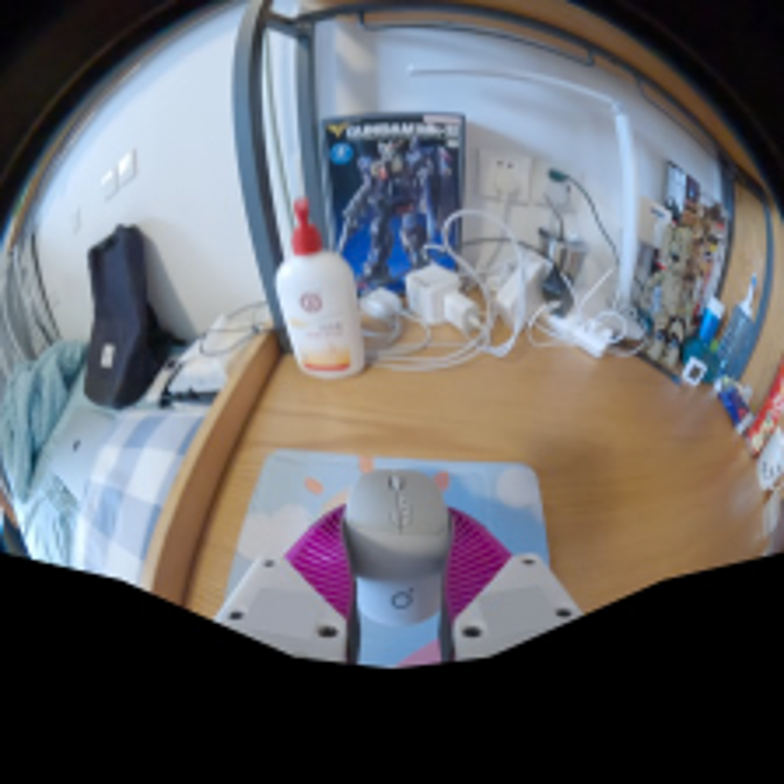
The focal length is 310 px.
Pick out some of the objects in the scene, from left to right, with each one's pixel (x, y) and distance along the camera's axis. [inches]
- blue mouse pad: [292, 491]; 10.2 in
- white lotion pump bottle: [320, 309]; 11.2 in
- white power adapter: [379, 302]; 17.3 in
- Gundam model kit box: [393, 180]; 13.4 in
- white power adapter: [428, 285]; 15.5 in
- white power adapter: [463, 313]; 14.9 in
- white charging cable: [484, 330]; 15.0 in
- white wall socket: [516, 169]; 13.8 in
- white power adapter: [523, 295]; 13.1 in
- white power strip: [593, 337]; 13.7 in

